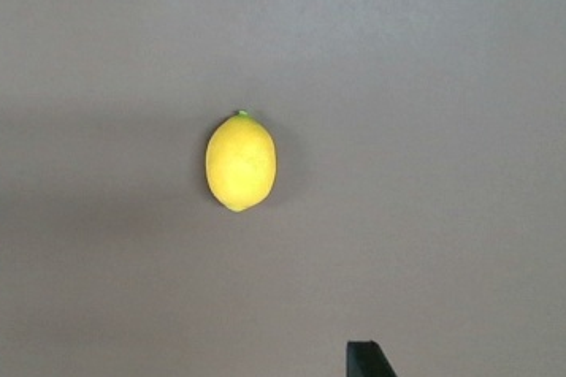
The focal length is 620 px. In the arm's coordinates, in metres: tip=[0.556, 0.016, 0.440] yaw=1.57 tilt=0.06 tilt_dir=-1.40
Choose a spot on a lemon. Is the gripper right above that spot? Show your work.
Lemon: at (241, 146)
Going straight down, the gripper lands at: (220, 138)
Gap right in the image: about 0.019 m
Gap up in the image: about -0.006 m
Image right, in the arm's axes = (cos(yaw), sin(yaw)) = (cos(1.57), sin(1.57)) = (0.001, 1.000)
Image up, in the arm's axes = (-sin(yaw), cos(yaw)) = (-1.000, 0.001)
Move = gap right * image right + gap up * image up = 0.019 * (0.001, 1.000) + (-0.006) * (-1.000, 0.001) = (0.006, 0.019) m
New position = tip + move = (0.556, 0.016) + (0.006, 0.019) = (0.562, 0.035) m
Length of the move = sqrt(0.006^2 + 0.019^2) = 0.01992 m
Lined up (within 0.02 m)? 0.01992 < 0.02, so yes
